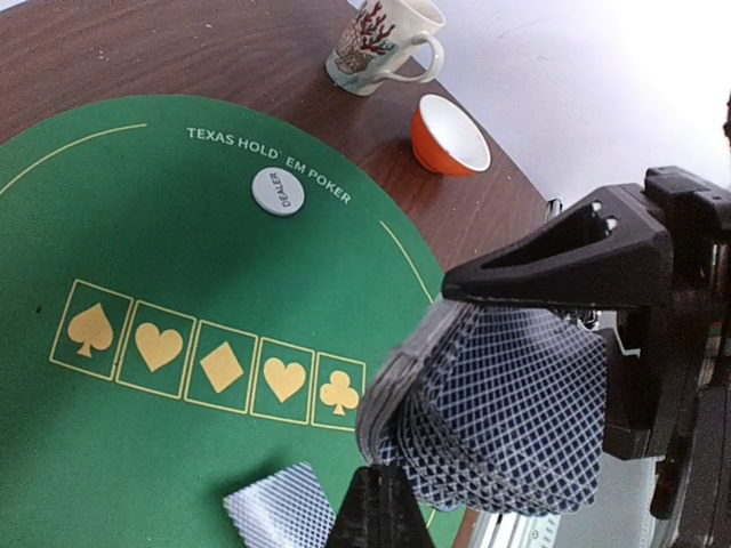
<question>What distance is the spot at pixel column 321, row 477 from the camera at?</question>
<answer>244mm.</answer>
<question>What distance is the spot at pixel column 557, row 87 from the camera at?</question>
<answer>562mm.</answer>
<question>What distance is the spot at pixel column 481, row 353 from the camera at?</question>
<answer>113mm.</answer>
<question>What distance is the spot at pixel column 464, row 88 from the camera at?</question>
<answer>640mm.</answer>
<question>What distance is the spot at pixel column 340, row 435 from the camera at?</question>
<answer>266mm.</answer>
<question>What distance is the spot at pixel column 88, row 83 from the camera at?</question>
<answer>238mm.</answer>
